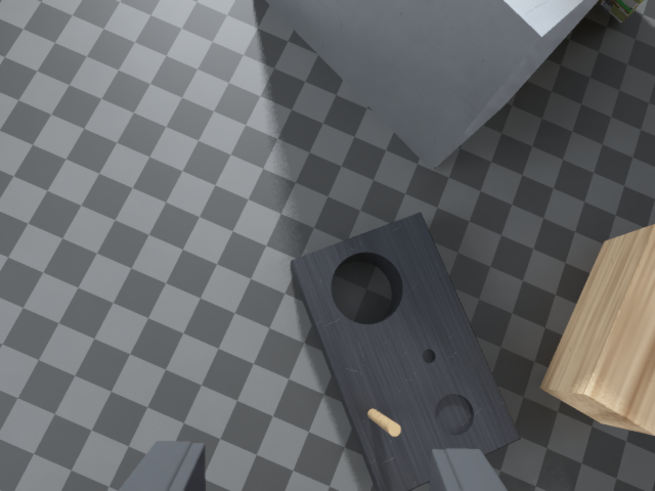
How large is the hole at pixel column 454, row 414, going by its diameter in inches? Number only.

0.6

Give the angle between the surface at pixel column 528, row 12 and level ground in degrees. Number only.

0

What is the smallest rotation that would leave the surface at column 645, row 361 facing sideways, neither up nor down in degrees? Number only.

90

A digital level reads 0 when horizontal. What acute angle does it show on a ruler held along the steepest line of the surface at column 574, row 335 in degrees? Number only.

90

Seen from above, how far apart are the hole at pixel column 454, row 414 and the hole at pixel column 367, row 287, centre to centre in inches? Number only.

2.5

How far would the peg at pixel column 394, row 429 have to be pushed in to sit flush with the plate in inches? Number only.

1.6

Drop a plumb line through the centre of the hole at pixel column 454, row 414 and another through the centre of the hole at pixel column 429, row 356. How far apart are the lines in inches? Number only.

1.0

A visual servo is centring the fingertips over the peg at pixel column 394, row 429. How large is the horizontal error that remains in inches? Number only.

1.2

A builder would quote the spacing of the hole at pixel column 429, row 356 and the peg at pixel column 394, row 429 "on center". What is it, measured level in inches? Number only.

1.3

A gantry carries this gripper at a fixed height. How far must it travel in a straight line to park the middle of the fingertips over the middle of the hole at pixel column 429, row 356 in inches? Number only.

2.3

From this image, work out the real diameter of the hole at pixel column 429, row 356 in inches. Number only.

0.2

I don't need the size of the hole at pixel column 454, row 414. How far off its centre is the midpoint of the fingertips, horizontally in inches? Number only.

2.5

